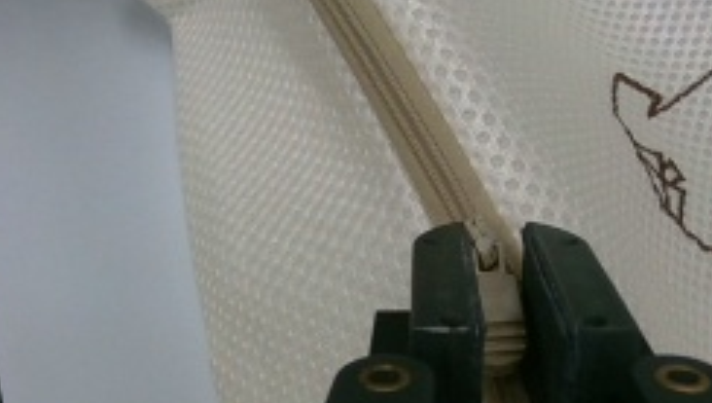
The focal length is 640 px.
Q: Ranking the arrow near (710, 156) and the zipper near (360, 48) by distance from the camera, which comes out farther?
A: arrow
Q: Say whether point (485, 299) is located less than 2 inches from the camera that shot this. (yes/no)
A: No.
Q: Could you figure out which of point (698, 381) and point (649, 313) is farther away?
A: point (649, 313)
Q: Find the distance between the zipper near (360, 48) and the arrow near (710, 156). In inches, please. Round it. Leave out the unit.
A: 4
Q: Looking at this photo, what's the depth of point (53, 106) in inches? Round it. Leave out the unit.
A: 8
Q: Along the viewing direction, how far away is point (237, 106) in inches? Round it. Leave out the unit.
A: 7
